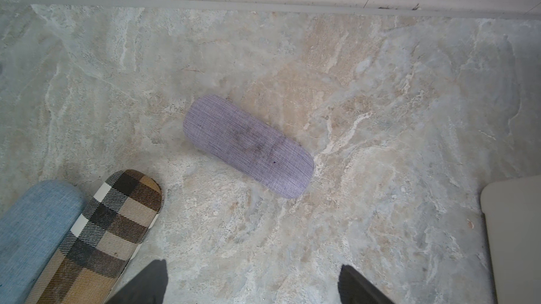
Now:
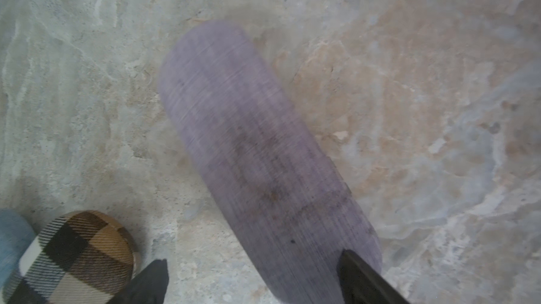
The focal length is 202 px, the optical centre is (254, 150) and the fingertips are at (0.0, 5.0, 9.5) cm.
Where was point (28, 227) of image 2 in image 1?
[79, 191]
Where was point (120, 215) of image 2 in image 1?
[147, 175]
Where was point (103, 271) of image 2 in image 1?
[148, 196]
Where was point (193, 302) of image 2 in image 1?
[195, 220]
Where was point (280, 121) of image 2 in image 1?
[248, 121]
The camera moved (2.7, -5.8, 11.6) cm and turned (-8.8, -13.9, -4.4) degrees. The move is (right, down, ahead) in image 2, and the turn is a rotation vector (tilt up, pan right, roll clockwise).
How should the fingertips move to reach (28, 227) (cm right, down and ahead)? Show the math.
Match in image 1: (79, 191)
Lens distortion: small
Corrected for the turn = (79, 191) rotated by (8.8, 13.9, 4.4) degrees = (152, 146)
Disparity in x = 152 - 28 = 124 px
Pixels from centre = 152 - 254 = -102 px
Depth = (focal length * move right - pixels from centre * move ahead) / disparity = (202 * 2.7 - (-102) * 11.6) / 124 = (545.4 - (-1183.2)) / 124 = 1728.6 / 124 = 13.9 cm
Right of the camera ≈ -15.6 cm
Down from the camera ≈ 4.9 cm
From the fingertips = (right, down, depth) - fingertips = (-15.6, 4.9, 13.9) - (0.0, 5.0, 9.5) = (-15.6, -0.1, 4.4) cm
Would the fingertips close on that exact spot? no
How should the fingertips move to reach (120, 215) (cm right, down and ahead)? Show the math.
Match in image 1: (147, 175)
Lens distortion: small
Corrected for the turn = (147, 175) rotated by (8.8, 13.9, 4.4) degrees = (204, 137)
Disparity in x = 204 - 120 = 84 px
Pixels from centre = 204 - 254 = -50 px
Depth = (focal length * move right - pixels from centre * move ahead) / disparity = (202 * 2.7 - (-50) * 11.6) / 84 = (545.4 - (-580)) / 84 = 1125.4 / 84 = 13.4 cm
Right of the camera ≈ -8.9 cm
Down from the camera ≈ 3.9 cm
From the fingertips = (right, down, depth) - fingertips = (-8.9, 3.9, 13.4) - (0.0, 5.0, 9.5) = (-8.9, -1.1, 3.9) cm
Would the fingertips close on that exact spot? no
